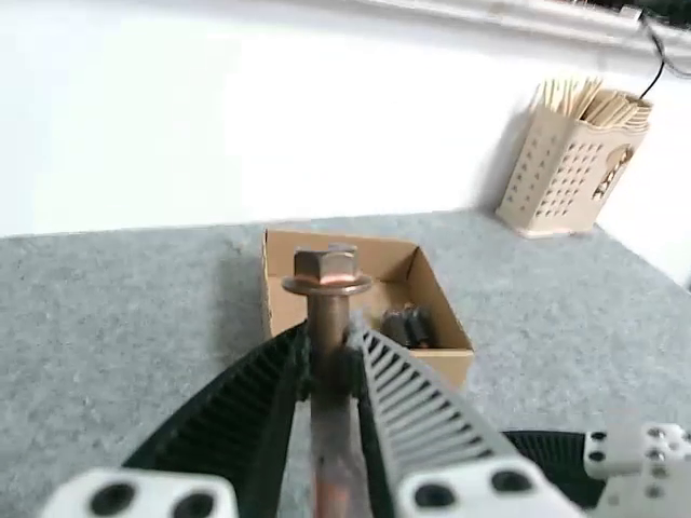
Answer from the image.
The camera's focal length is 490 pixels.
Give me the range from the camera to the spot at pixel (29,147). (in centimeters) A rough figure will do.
42
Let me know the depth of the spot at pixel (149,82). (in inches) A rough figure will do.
17
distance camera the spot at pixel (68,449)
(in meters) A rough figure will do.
0.30
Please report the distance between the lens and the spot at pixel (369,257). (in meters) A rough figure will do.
0.48
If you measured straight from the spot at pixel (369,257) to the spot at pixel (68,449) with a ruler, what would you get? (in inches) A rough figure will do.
12
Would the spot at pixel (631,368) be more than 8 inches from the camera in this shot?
Yes.
